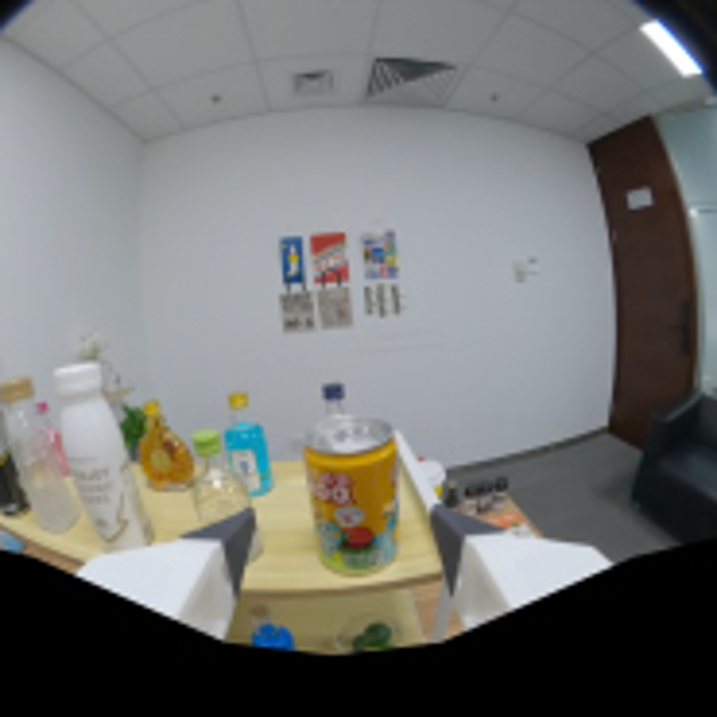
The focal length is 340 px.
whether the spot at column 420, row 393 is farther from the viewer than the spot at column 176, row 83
yes
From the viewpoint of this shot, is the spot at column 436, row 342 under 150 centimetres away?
no
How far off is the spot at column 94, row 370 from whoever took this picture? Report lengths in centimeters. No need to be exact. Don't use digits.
eighteen centimetres
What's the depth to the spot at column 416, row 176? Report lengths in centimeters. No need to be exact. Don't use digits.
one hundred ninety-one centimetres
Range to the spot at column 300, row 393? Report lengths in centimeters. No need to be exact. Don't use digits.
two hundred four centimetres
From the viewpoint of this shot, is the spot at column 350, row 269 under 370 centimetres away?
yes
